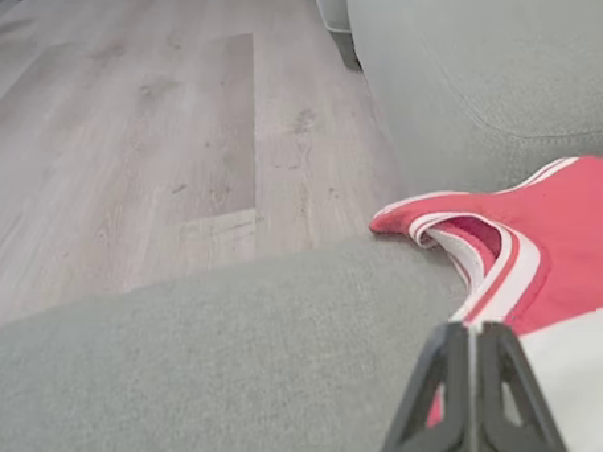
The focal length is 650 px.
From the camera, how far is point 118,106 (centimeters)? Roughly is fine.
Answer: 186 centimeters
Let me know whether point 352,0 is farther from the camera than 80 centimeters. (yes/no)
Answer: Yes
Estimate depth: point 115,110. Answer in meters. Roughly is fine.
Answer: 1.85 meters
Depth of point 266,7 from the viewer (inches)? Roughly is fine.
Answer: 100 inches
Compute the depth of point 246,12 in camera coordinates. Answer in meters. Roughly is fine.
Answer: 2.55 meters
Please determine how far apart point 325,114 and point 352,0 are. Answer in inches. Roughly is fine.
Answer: 11 inches
